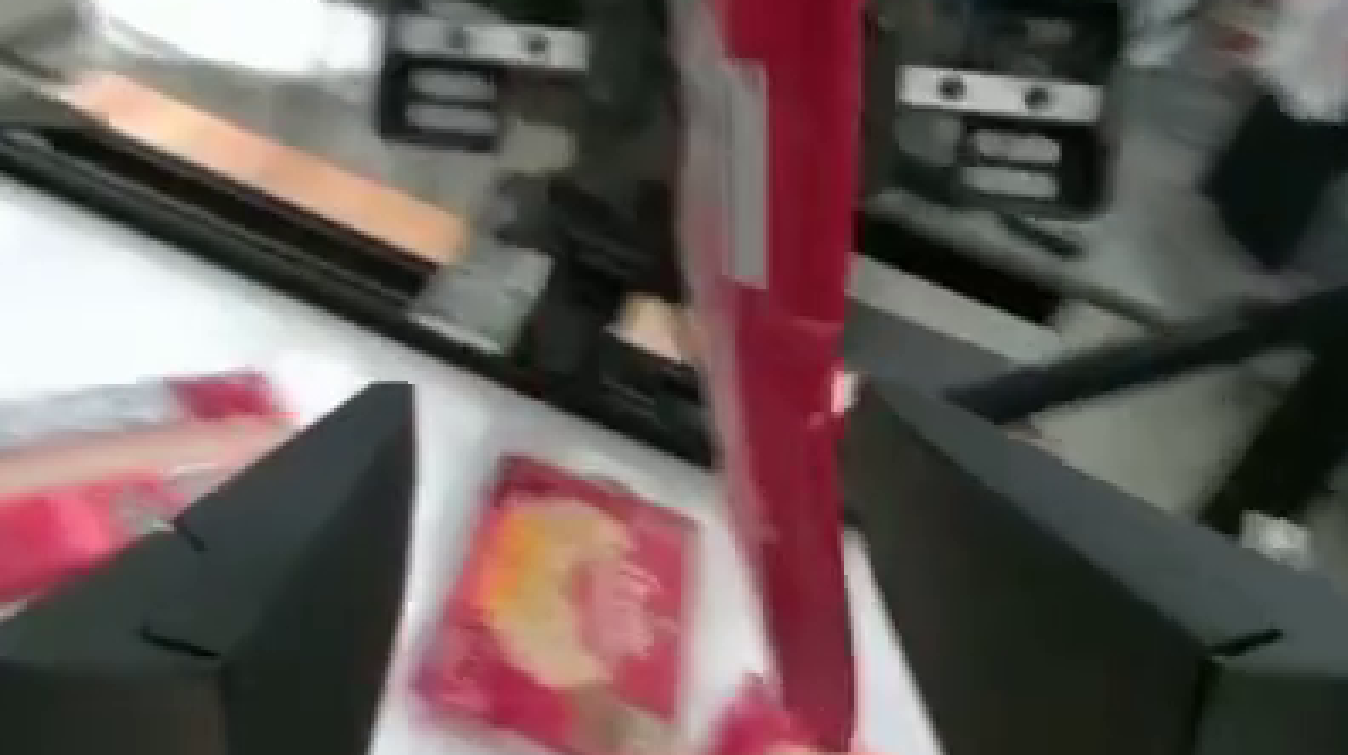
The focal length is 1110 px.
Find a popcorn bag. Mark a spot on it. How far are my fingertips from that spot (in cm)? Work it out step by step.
Where the fingertips would meet: pixel (628, 438), depth ≈ 11.0 cm
Popcorn bag: pixel (553, 664), depth ≈ 43.3 cm
Ahead = object depth - fingertip depth = 43.3 - 11.0 = 32.3 cm
Right of the fingertips ≈ 0.0 cm
Down from the fingertips ≈ 14.6 cm
Total distance = √(ahead² + right² + down²) = √(32.3² + 0.0² + 14.6²) = 35.4 cm
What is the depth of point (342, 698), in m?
0.083
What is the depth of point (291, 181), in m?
0.714
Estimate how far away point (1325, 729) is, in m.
0.050
